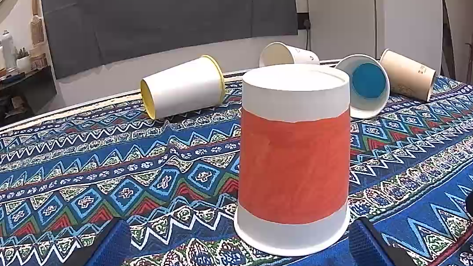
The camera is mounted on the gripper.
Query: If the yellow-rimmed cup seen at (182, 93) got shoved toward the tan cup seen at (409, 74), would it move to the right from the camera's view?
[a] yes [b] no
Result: a
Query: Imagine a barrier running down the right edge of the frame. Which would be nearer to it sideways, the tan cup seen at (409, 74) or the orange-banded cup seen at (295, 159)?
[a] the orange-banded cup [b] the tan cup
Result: b
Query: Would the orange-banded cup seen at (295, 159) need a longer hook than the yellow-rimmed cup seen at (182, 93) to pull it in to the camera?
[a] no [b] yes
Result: a
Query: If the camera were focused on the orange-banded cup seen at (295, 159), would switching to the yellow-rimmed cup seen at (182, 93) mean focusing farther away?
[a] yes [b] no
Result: a
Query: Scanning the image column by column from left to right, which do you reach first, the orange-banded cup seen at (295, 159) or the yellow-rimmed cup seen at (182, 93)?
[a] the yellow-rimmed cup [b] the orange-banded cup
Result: a
